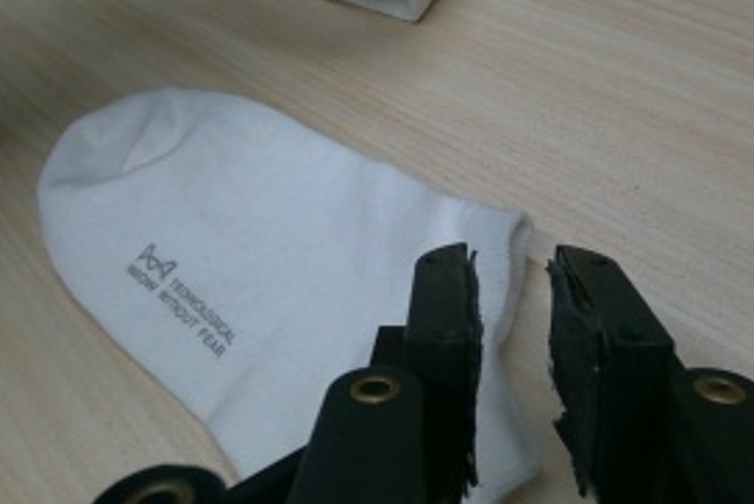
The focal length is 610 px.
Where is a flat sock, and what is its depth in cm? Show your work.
Location: (246, 299)
Edges: (228, 461), (360, 157)
Apparent size = √((360 − 228)² + (461 − 157)²) = 331 px
True size ≈ 8.5 cm
Depth = focal length × true size / apparent size = 610 × 8.5 / 331 = 15.7 cm
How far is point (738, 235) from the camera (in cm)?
14.3
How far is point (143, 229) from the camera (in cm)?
17.7
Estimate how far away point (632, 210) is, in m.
0.15
